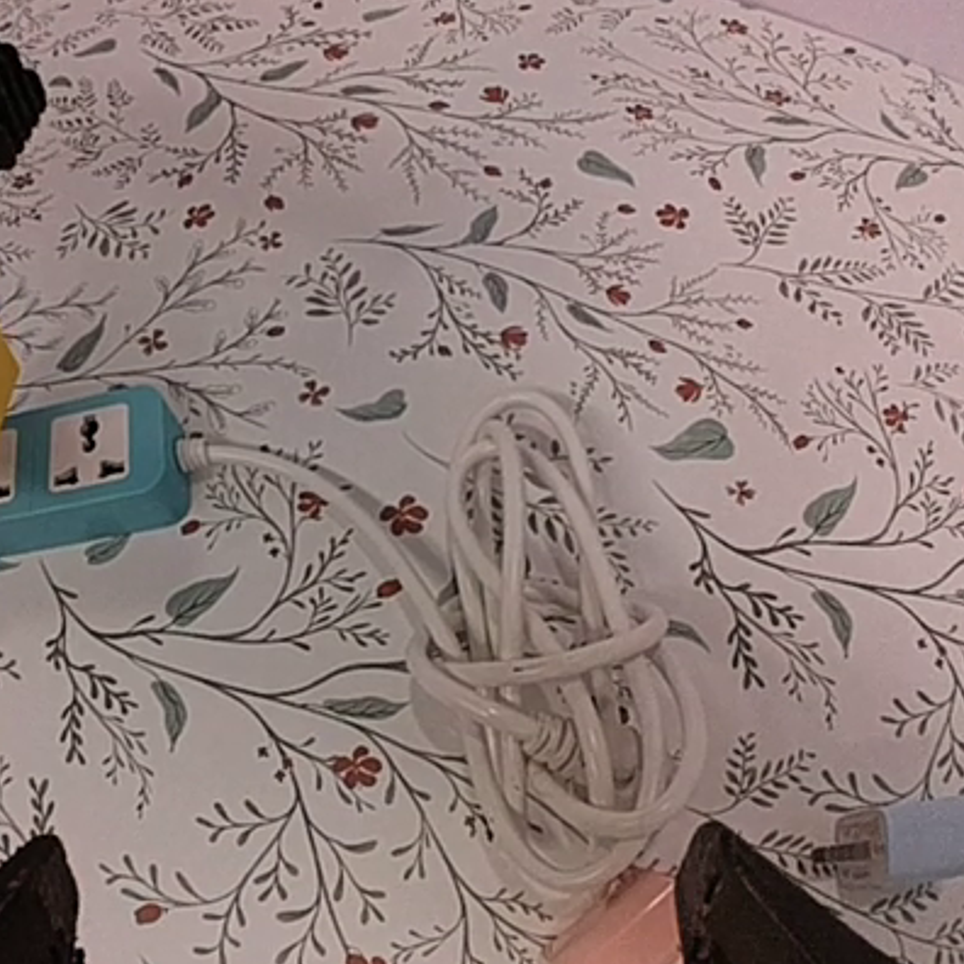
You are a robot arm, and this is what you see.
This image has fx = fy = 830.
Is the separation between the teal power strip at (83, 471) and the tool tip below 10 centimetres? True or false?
false
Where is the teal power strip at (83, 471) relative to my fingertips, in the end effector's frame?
left 10.8 centimetres / down 4.6 centimetres / forward 21.3 centimetres
